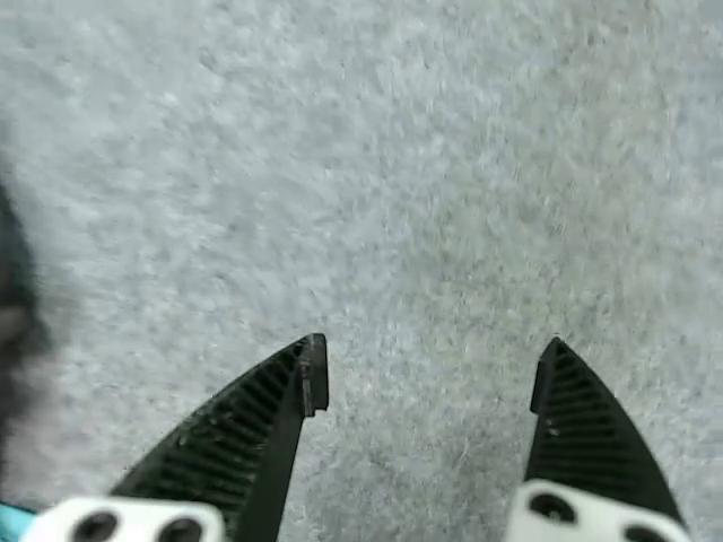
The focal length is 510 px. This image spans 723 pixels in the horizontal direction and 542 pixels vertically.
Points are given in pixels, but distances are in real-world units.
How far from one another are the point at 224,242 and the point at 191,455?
12.2 centimetres

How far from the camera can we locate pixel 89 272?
0.635 feet

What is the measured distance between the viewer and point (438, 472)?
0.681ft

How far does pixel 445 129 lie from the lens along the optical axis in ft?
0.679

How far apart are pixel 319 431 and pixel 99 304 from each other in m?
0.097

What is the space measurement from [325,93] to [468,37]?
61 millimetres

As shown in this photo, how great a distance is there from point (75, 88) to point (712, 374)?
27.9 cm

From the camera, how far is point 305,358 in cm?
12.0

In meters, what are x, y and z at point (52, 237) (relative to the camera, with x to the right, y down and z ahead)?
(-0.109, -0.010, 0.189)

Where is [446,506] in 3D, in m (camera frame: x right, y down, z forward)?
(0.040, 0.098, 0.209)

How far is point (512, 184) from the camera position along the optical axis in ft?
0.694

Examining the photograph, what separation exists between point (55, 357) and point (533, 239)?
192 mm

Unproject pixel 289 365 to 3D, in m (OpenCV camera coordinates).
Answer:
(-0.014, 0.023, 0.118)

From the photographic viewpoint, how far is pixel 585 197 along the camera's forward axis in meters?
0.214

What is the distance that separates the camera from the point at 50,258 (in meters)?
0.189

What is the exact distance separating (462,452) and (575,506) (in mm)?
142

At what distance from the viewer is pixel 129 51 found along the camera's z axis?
186mm

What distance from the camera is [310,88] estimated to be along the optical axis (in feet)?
0.641
